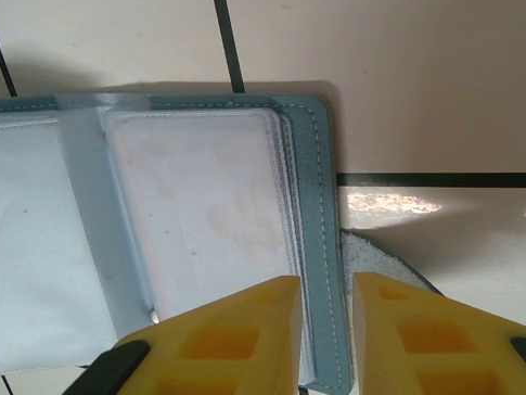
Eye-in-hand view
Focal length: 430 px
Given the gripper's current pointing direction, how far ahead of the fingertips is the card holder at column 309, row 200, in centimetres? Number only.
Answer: 3.4
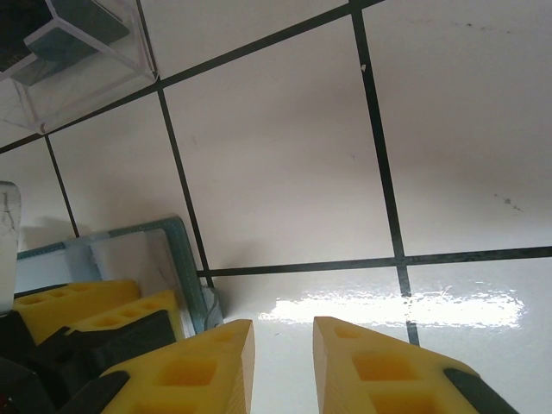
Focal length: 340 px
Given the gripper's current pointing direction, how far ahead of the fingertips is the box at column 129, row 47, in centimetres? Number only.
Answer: 12.0
